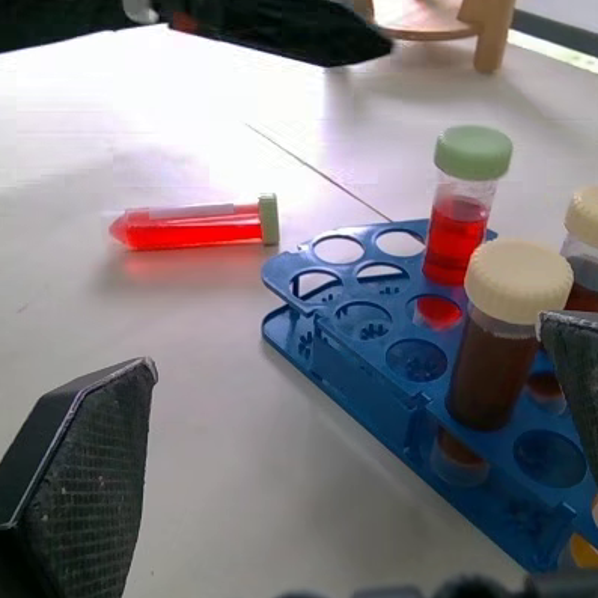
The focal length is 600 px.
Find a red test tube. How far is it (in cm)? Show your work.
Position in the image: (204, 225)
Edges: (110, 226), (277, 219)
Apparent span = √((277 − 110)² + (226 − 219)²) = 167 px
Real span ≈ 10.5 cm
Distance from the camera = focal length × real span ÷ apparent span = 600 × 10.5 ÷ 167 = 37.7 cm
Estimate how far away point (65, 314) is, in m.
0.340
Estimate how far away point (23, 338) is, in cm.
32.4
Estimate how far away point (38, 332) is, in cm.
32.8
